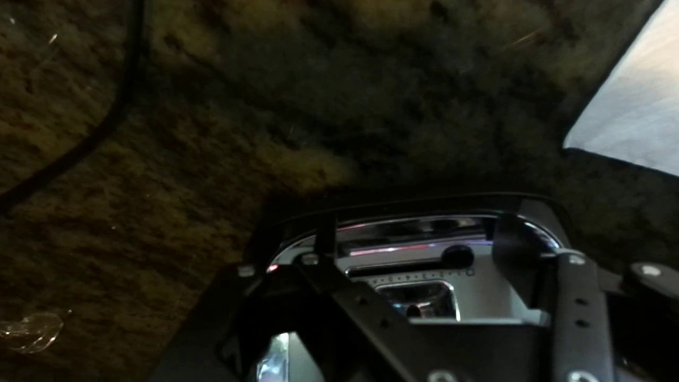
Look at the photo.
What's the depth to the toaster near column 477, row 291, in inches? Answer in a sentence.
By my estimate, the toaster near column 477, row 291 is 6.9 inches from the camera.
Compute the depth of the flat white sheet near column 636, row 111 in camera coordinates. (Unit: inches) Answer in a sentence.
Seen from the camera, the flat white sheet near column 636, row 111 lies at a depth of 7.0 inches.
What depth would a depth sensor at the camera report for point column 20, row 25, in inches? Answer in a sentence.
Point column 20, row 25 is at a depth of 6.2 inches.
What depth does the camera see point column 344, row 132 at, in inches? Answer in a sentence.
Point column 344, row 132 appears at a camera distance of 7.5 inches.
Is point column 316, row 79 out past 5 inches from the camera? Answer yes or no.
Yes
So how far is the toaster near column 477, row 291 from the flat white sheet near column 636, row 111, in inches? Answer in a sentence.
The segment joining the toaster near column 477, row 291 and the flat white sheet near column 636, row 111 has a length of 4.3 inches.
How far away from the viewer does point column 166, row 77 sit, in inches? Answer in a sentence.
The depth of point column 166, row 77 is 6.8 inches.
